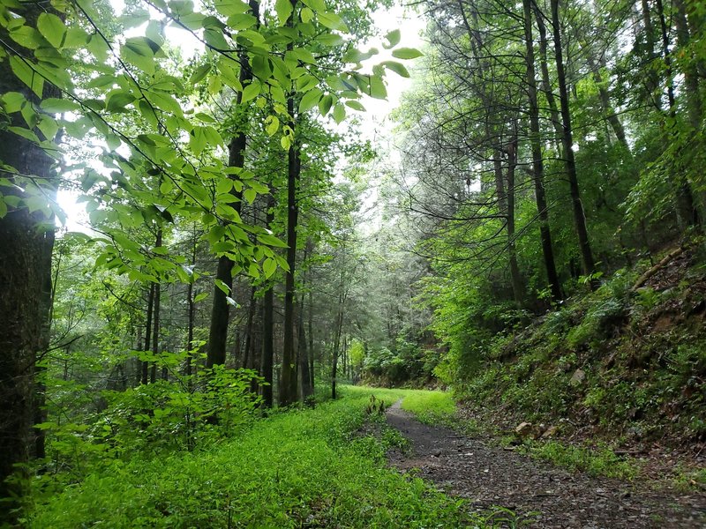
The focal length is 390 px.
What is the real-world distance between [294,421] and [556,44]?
1099 cm

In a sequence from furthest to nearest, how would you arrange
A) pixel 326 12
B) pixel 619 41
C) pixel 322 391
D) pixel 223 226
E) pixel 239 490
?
pixel 322 391
pixel 619 41
pixel 239 490
pixel 223 226
pixel 326 12

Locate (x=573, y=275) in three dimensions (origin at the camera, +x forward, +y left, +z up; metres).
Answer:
(14.78, -8.44, -0.42)

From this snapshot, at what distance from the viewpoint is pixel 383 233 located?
28172 mm

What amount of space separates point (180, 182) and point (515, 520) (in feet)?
13.4

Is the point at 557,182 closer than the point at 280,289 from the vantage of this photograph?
Yes

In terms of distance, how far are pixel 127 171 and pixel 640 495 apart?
5.56 metres

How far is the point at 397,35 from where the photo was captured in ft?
4.46

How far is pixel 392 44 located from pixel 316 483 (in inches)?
170

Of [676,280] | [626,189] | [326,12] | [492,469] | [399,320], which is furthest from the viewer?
[399,320]

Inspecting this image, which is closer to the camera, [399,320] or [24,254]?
[24,254]

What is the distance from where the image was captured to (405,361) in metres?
31.7

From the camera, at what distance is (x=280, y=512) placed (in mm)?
3143

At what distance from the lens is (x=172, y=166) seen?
75.0 inches

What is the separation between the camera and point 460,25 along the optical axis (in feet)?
35.9

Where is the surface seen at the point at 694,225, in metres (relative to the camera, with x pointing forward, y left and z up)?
(7.95, -7.03, 0.81)

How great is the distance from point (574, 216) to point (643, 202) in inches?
117

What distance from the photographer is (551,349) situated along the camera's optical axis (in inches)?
382

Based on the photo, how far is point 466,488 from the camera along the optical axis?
494 cm

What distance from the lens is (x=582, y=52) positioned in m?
9.76

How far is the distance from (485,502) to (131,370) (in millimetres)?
23142

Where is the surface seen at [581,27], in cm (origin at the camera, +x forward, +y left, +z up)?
(973, -576, 598)

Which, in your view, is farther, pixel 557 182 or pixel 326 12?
pixel 557 182
